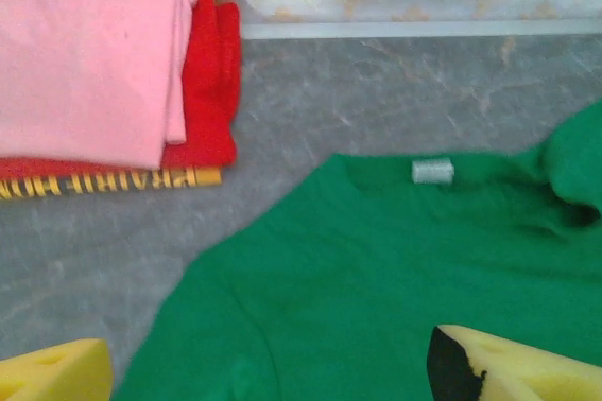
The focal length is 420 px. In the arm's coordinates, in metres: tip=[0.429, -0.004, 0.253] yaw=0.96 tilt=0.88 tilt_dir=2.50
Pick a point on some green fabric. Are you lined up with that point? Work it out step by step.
Green fabric: at (290, 338)
Where the gripper would land if lowered straight down: (263, 372)
Gap right in the image ≈ 0.020 m
Gap up in the image ≈ 0.024 m
Image right, in the arm's axes = (cos(yaw), sin(yaw)) = (cos(0.96), sin(0.96)) = (0.574, 0.819)
Image up, in the arm's axes = (-sin(yaw), cos(yaw)) = (-0.819, 0.574)
Move = gap right * image right + gap up * image up = 0.020 * (0.574, 0.819) + 0.024 * (-0.819, 0.574) = (-0.008, 0.030) m
Target = tip + move = (0.429, -0.004) + (-0.008, 0.030) = (0.421, 0.026) m
Distance to move = sqrt((-0.008)^2 + 0.030^2) = 0.031 m
Lined up (within 0.02 m)? 0.031 >= 0.02, so no
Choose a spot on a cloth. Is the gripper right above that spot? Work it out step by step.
Cloth: at (47, 70)
Where the gripper would land if lowered straight down: (263, 372)
Gap right in the image ≈ -0.184 m
Gap up in the image ≈ 0.239 m
Image right, in the arm's axes = (cos(yaw), sin(yaw)) = (cos(0.96), sin(0.96)) = (0.574, 0.819)
Image up, in the arm's axes = (-sin(yaw), cos(yaw)) = (-0.819, 0.574)
Move = gap right * image right + gap up * image up = -0.184 * (0.574, 0.819) + 0.239 * (-0.819, 0.574) = (-0.301, -0.014) m
Target = tip + move = (0.429, -0.004) + (-0.301, -0.014) = (0.128, -0.018) m
Distance to move = sqrt((-0.301)^2 + (-0.014)^2) = 0.301 m
Lined up (within 0.02 m)? 0.301 >= 0.02, so no
